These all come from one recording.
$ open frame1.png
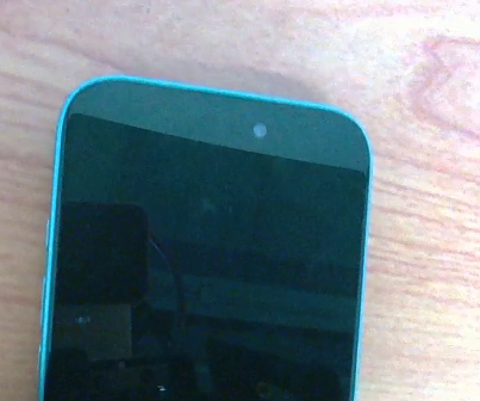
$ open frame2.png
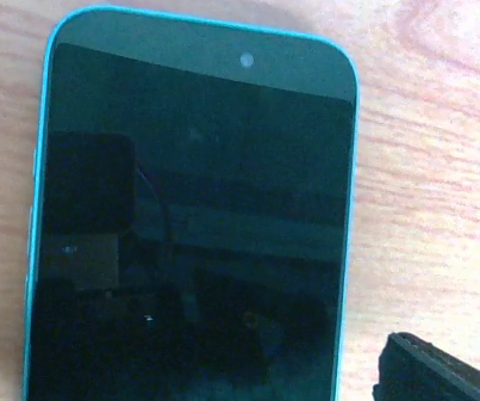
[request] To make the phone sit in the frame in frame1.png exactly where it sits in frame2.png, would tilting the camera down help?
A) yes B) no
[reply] A
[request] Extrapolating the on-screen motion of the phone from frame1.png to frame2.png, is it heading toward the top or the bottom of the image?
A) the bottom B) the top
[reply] B
